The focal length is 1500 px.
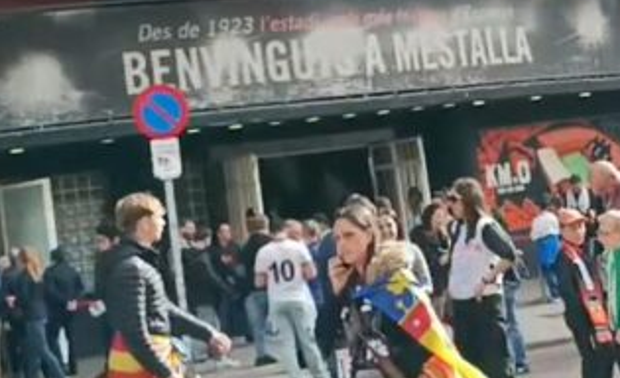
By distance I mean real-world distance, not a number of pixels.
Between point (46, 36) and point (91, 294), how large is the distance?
10.4 feet

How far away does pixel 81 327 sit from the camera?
61.3ft

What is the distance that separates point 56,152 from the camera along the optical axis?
19.1 meters

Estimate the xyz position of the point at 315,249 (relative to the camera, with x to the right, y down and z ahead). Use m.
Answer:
(0.06, 0.58, 14.65)

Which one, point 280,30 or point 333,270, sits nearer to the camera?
point 333,270

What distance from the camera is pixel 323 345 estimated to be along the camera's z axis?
9418 mm

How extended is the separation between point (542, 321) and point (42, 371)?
5.93 m

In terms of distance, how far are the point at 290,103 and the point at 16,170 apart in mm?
3503

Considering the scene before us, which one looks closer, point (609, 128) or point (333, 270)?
point (333, 270)

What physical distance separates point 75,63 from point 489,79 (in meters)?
5.79

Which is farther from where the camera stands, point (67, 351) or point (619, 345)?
point (67, 351)

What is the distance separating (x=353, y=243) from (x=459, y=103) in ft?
44.4

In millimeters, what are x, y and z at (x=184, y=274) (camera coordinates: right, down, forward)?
(-1489, 1007, 17964)

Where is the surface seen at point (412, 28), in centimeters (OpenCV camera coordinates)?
(134, -210, 1959)

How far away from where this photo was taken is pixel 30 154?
61.9 ft

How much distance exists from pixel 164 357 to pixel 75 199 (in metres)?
11.5

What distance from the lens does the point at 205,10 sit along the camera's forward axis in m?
18.3

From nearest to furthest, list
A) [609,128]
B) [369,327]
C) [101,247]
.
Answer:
[369,327]
[101,247]
[609,128]

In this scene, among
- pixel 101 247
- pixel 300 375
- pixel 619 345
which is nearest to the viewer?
pixel 619 345

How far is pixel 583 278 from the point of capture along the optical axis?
10.4m

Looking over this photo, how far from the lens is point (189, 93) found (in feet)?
59.1

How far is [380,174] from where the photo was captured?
21.2 meters

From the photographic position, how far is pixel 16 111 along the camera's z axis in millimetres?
17076
